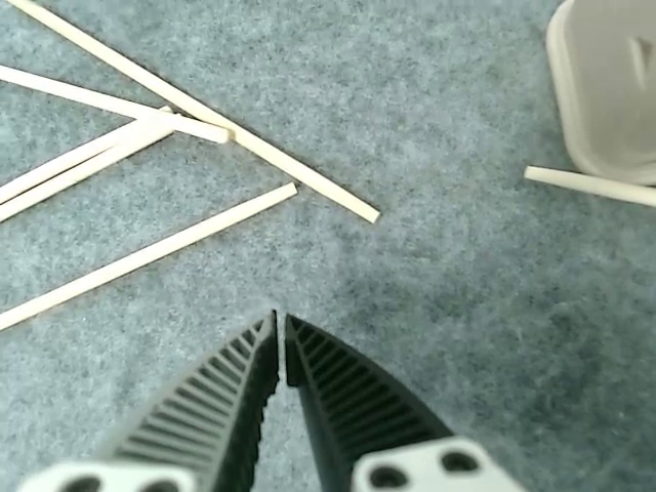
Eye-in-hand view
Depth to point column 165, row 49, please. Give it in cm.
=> Somewhere near 19.8 cm.
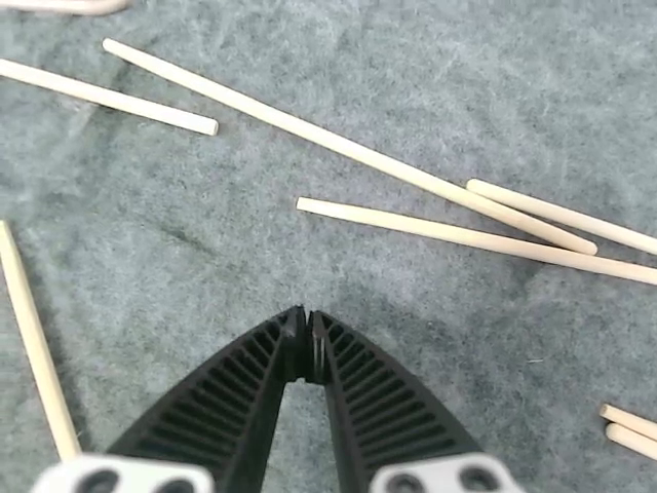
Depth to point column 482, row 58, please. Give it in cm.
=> Somewhere near 18.8 cm.
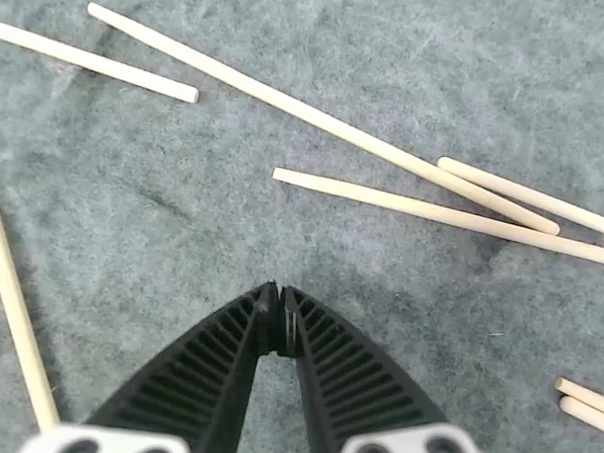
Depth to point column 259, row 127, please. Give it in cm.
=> Somewhere near 16.9 cm.
